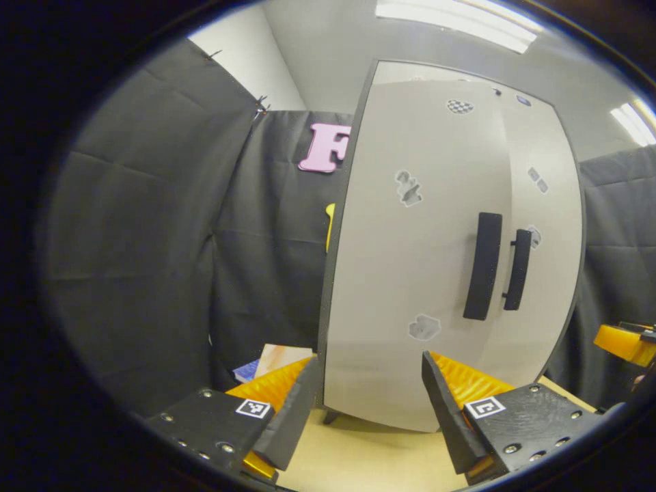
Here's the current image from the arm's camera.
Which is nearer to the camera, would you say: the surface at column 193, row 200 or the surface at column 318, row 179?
the surface at column 193, row 200
